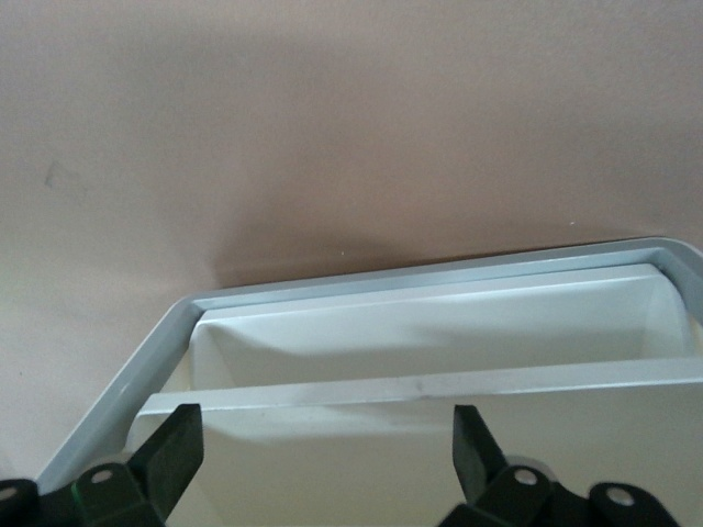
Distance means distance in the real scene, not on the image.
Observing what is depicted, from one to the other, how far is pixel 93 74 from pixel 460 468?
0.249 meters

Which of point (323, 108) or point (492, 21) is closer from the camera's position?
point (492, 21)

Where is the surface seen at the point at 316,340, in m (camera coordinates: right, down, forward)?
(-0.022, 0.042, 0.249)

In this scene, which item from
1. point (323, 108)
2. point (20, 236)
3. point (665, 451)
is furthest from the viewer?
point (20, 236)

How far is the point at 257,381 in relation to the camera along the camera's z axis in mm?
268

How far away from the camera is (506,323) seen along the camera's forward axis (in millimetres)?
226

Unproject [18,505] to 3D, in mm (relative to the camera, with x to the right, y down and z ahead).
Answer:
(-74, 52, 93)

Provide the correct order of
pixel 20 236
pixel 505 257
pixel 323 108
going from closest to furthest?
pixel 323 108
pixel 505 257
pixel 20 236

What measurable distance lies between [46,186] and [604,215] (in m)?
0.317

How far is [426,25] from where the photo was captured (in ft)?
0.602

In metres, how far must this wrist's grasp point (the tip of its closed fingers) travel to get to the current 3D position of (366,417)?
0.019

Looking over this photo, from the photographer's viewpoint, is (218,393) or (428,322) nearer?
(218,393)

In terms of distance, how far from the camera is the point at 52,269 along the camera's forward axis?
0.290 metres

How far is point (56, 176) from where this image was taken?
0.823 feet

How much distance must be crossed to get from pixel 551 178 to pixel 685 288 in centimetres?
7.8

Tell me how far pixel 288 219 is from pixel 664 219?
0.195 metres

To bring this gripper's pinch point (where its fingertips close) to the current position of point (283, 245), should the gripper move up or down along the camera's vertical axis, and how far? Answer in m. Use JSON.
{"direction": "up", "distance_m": 0.076}

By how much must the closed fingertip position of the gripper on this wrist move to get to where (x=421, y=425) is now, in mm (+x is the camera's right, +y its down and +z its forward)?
(38, 2, 10)

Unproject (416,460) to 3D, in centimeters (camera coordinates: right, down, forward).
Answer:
(2.7, 8.5, 18.8)

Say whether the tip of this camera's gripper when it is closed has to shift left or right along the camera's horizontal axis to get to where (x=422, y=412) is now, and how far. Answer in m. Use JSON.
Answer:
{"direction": "right", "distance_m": 0.037}

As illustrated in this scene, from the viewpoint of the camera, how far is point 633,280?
20.5cm

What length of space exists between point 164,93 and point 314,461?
19.7cm

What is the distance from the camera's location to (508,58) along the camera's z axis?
18.5 cm

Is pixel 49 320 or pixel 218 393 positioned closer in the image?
pixel 218 393

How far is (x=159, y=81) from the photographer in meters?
0.213

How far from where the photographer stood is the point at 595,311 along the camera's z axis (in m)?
0.216

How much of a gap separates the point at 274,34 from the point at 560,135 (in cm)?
14.1
